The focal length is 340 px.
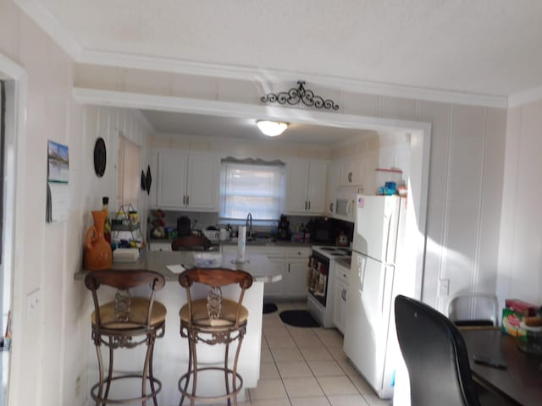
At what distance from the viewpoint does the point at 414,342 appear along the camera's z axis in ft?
5.16

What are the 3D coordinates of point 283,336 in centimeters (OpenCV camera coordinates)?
(14, 149, 381)

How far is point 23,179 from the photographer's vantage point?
1.40m

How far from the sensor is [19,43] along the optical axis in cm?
137

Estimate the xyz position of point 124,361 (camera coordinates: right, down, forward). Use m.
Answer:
(-1.04, 1.13, 2.41)

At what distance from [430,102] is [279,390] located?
2.49 m

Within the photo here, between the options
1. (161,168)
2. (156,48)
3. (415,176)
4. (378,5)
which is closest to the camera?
(378,5)

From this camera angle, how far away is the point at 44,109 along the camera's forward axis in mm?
1589

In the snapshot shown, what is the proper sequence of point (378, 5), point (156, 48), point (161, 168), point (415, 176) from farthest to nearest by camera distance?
point (161, 168), point (415, 176), point (156, 48), point (378, 5)

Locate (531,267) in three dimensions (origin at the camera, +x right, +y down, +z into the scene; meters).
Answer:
(1.70, 0.42, 2.22)

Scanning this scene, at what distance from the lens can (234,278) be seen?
2074 millimetres

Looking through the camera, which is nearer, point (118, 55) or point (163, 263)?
point (118, 55)

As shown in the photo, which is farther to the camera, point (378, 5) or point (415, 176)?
point (415, 176)

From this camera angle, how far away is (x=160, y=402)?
2.50 meters

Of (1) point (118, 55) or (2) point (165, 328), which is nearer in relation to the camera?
(1) point (118, 55)

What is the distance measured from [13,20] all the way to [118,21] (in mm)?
435

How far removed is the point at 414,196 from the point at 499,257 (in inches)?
31.5

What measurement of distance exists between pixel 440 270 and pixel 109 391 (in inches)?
98.8

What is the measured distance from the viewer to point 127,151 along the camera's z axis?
329cm

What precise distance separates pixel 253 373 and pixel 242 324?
64 cm

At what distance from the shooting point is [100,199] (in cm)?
250

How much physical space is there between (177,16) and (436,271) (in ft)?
7.52

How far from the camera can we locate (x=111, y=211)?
276 cm
